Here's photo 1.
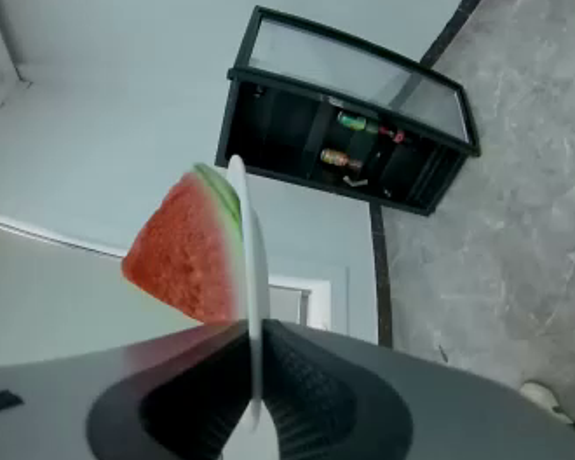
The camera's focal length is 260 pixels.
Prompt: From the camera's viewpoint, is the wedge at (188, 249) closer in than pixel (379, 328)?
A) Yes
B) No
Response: A

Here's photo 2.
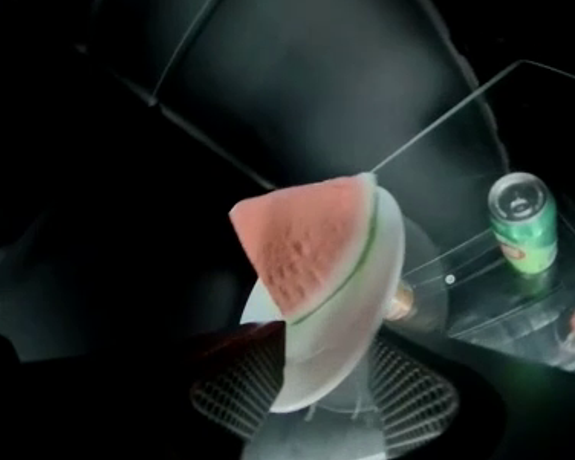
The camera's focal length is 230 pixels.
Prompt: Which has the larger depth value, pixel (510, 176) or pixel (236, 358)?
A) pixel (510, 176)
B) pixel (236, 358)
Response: A

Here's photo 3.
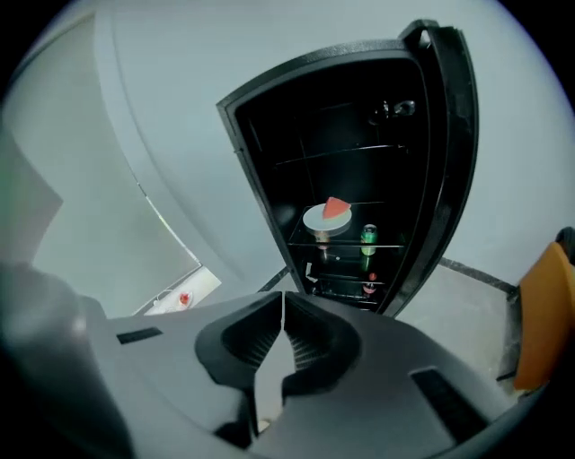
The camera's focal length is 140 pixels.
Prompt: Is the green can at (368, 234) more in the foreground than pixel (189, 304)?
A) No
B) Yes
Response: B

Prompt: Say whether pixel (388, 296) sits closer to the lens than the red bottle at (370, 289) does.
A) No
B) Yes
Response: B

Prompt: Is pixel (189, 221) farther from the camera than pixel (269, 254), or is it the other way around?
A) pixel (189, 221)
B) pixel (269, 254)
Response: B

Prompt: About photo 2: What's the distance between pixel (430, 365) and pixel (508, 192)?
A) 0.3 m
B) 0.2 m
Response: B

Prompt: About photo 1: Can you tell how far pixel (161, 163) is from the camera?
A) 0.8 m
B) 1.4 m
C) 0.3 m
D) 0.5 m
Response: B

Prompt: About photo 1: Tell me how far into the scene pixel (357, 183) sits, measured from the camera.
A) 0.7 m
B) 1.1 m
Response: B

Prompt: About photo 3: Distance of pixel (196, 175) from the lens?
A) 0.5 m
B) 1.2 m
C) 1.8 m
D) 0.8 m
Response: A

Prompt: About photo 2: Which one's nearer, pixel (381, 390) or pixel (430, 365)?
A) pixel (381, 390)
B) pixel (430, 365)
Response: B

